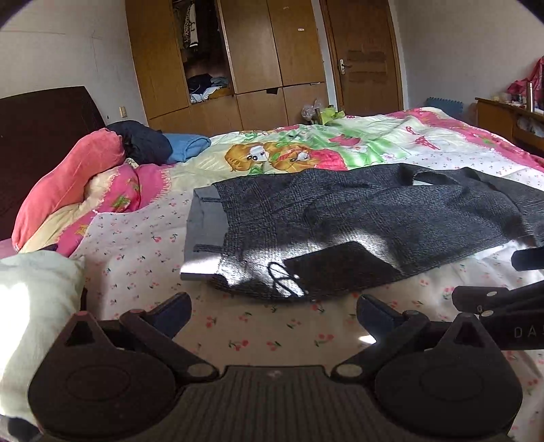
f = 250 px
Input: Less than 60 cm from the camera: is that where the spot at pixel x=335, y=146 is? Yes or no?
Output: No.
Input: Could you estimate how far the spot at pixel x=281, y=133 is from the camera? I need it in centimeters. Digits only.
Output: 100.2
Input: What is the distance between the camera and the wardrobe located at x=238, y=57? I need it in centimeters. Digits only.
Output: 171.8
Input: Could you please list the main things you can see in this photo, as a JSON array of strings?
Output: ["bed", "floral bedsheet", "dark grey cloth", "colourful quilt", "pink pillow", "white pillow", "wooden wardrobe", "black gripper"]
Input: What's the depth of the spot at pixel x=282, y=228 in this frame? I need it in centimeters. Digits only.
Output: 34.6
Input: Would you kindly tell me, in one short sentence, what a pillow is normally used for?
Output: A pillow is normally used to support the head while resting or sleeping.
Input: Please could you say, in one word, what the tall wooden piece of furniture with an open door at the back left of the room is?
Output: Wardrobe
